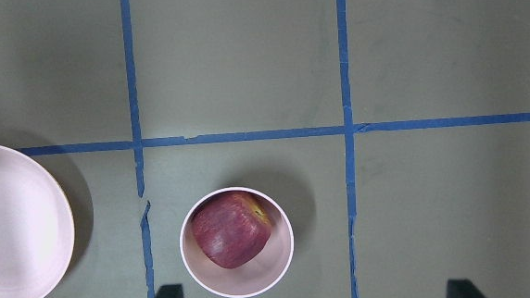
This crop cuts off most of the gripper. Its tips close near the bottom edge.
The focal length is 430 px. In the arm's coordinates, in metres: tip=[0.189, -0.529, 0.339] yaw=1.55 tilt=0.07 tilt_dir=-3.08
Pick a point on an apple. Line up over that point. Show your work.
Apple: at (233, 226)
Where the gripper would land: (296, 178)
Error right in the picture ~ -0.070 m
Error up in the picture ~ -0.045 m
Picture right, in the arm's axes = (cos(yaw), sin(yaw)) = (cos(1.55), sin(1.55)) = (0.021, 1.000)
Picture up, in the arm's axes = (-sin(yaw), cos(yaw)) = (-1.000, 0.021)
Move = error right * picture right + error up * picture up = -0.070 * (0.021, 1.000) + (-0.045) * (-1.000, 0.021) = (0.044, -0.071) m
Goal = tip + move = (0.189, -0.529) + (0.044, -0.071) = (0.233, -0.600) m
Length of the move = sqrt(0.044**2 + (-0.071)**2) = 0.084 m
Lined up to begin with (within 0.02 m)? 0.084 >= 0.02, so no
